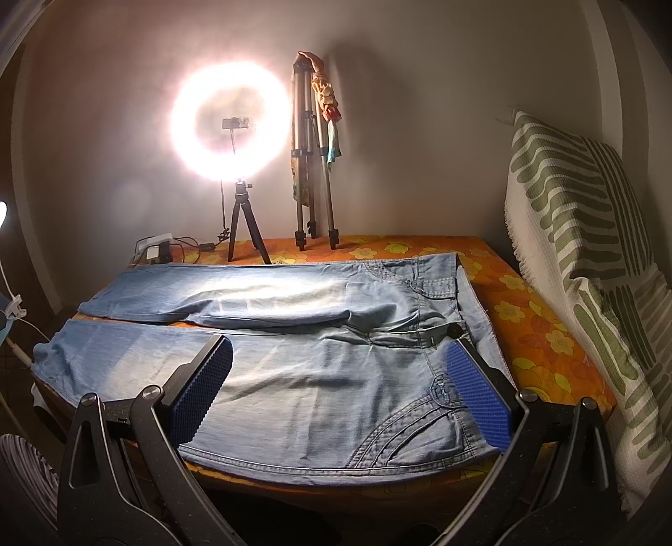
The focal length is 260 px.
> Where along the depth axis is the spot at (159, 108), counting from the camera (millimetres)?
527 millimetres
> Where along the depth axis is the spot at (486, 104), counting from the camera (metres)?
0.523 metres
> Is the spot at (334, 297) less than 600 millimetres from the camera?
yes
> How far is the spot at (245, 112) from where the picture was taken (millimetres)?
509 millimetres
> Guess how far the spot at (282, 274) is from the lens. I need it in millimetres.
524 millimetres
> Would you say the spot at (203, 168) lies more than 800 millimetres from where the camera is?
no
